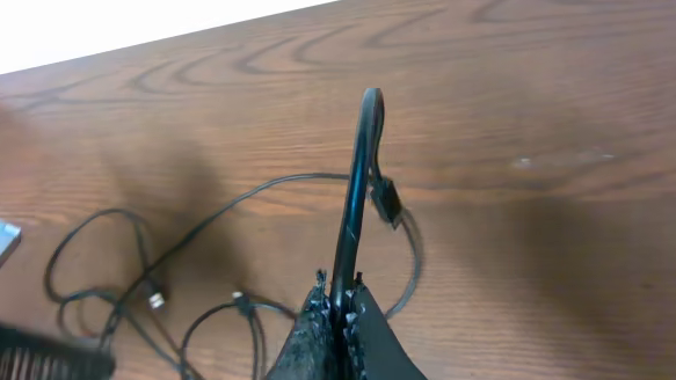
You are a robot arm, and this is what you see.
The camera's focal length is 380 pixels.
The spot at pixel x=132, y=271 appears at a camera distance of 431 mm.
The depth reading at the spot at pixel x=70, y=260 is 465 mm.
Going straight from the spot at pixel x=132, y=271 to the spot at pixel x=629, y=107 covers 552 mm.
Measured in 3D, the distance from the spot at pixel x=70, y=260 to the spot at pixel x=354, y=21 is 494 mm.
